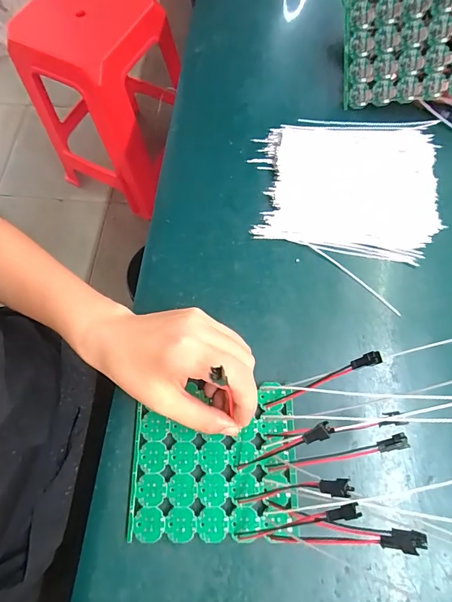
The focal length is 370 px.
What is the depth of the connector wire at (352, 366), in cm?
25.5
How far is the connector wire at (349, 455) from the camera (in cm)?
24.9
